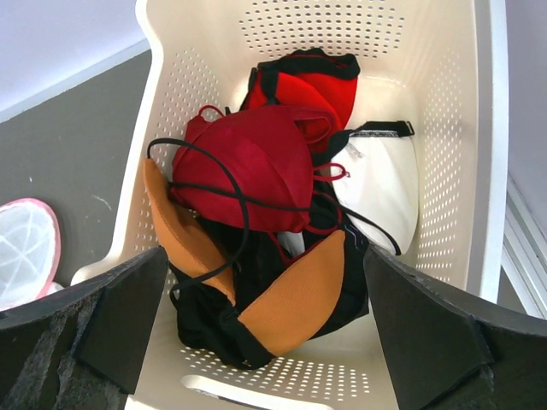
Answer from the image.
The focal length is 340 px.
Prompt: Camera view: the basket at pixel (x=432, y=55) left or right of the gripper?
Response: Right.

Prompt: The basket at pixel (x=432, y=55) — how far ahead of the fingertips along the approach axis in cm?
Response: 23.6 centimeters.

